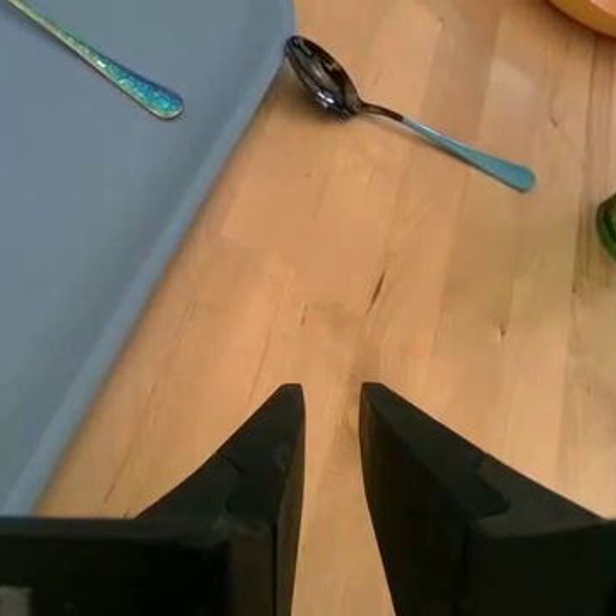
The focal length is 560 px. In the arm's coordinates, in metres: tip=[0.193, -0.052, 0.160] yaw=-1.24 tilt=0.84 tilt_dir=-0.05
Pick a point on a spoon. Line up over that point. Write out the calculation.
Spoon: pixel (406, 118)
Spot straight below the gripper: (157, 492)
Error right in the picture ≈ 0.145 m
Error up in the picture ≈ 0.247 m
Picture right, in the arm's axes = (cos(yaw), sin(yaw)) = (cos(-1.24), sin(-1.24)) = (0.325, -0.946)
Picture up, in the arm's axes = (-sin(yaw), cos(yaw)) = (0.946, 0.325)
Move = error right * picture right + error up * picture up = 0.145 * (0.325, -0.946) + 0.247 * (0.946, 0.325) = (0.281, -0.057) m
New position = tip + move = (0.193, -0.052) + (0.281, -0.057) = (0.474, -0.109) m
Length of the move = sqrt(0.281^2 + (-0.057)^2) = 0.287 m
Lined up before moving (within 0.02 m)? 0.287 >= 0.02, so no
